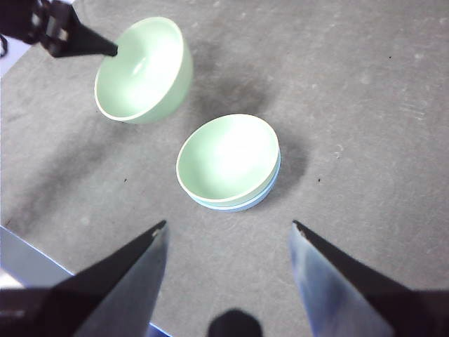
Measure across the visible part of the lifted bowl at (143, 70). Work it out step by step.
Real size ≈ 14.2 cm
Edge pixels: (115, 120), (178, 28)
Size in pixels = √((178 − 115)² + (120 − 28)²) = 112 px
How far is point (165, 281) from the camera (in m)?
0.415
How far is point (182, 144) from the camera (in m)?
0.517
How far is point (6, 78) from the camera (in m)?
0.737
